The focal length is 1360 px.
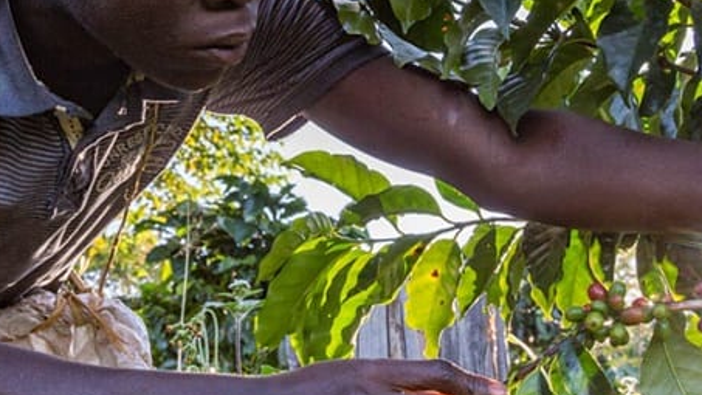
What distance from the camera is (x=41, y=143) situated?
1.67m

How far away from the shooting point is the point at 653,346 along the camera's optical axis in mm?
1280

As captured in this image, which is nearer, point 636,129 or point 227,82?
point 636,129

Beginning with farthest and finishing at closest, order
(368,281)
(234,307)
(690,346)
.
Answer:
(234,307)
(368,281)
(690,346)

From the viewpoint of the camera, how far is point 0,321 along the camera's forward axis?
194cm

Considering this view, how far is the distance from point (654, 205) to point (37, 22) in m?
0.75

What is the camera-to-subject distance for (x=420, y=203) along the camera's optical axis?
1594 millimetres

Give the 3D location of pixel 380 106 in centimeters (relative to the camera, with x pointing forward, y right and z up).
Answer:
(165, 4, 11)

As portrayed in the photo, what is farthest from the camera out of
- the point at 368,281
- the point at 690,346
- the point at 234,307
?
the point at 234,307

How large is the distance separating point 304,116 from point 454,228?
0.93 feet

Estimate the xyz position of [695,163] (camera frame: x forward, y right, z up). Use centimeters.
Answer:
(144, 37, 4)

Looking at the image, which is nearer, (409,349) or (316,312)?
(316,312)

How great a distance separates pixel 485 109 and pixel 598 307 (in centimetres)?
31

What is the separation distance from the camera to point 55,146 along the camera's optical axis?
169cm

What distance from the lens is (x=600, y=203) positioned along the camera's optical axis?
1.48 meters

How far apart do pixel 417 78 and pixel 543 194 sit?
0.22 meters

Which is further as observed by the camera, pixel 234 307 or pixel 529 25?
pixel 234 307

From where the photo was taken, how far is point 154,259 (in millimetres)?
6001

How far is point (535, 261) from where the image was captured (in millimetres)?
1608

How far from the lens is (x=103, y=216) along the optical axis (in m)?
1.95

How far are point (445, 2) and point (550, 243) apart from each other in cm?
33

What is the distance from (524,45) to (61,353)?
3.08ft

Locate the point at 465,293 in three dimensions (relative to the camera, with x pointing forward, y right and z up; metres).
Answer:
(1.73, 0.15, -0.12)
